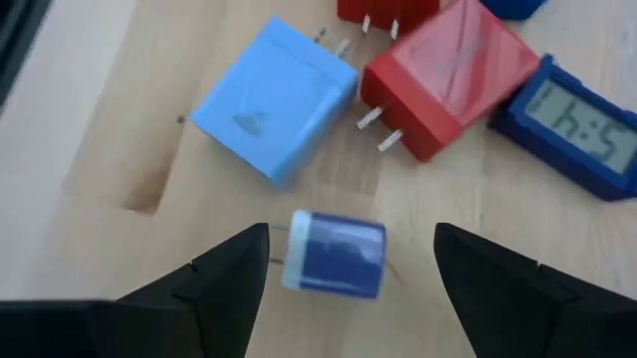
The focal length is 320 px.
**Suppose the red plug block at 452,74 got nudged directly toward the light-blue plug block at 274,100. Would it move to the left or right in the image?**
Left.

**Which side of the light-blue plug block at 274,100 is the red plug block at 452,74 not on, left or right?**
Left.

